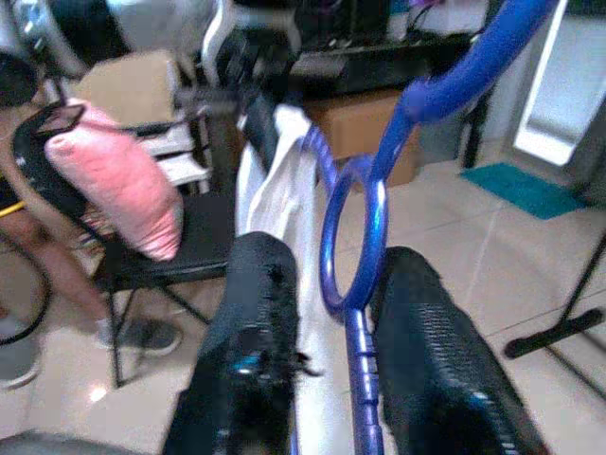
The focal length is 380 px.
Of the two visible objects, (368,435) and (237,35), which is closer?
(368,435)

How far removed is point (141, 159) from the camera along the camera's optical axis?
859 mm

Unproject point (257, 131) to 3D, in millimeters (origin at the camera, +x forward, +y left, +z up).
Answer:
(235, 29, 58)

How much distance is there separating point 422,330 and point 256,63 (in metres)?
0.243

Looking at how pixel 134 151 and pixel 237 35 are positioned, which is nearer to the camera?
pixel 237 35

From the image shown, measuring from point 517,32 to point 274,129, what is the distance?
0.182 meters

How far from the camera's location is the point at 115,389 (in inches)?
38.88

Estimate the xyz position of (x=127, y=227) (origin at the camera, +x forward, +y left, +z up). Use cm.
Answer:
(86.5, 40.2, -0.4)

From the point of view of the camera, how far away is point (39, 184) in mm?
728

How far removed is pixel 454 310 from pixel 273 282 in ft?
0.115

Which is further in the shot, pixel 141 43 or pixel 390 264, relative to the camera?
pixel 141 43

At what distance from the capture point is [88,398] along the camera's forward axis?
38.25 inches

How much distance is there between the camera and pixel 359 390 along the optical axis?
0.086 meters

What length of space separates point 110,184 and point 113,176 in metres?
0.017

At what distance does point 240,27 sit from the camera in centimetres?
25.7

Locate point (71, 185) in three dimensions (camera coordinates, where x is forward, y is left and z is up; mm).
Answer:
(793, 487, 84)

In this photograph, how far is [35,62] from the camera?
0.292 m

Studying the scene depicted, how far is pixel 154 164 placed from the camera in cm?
89.2

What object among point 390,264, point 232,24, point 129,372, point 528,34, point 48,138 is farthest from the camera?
point 129,372

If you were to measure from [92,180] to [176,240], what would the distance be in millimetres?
241

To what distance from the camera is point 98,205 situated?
2.698ft

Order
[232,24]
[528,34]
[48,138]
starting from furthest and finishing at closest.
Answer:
1. [48,138]
2. [232,24]
3. [528,34]

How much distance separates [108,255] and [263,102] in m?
0.746
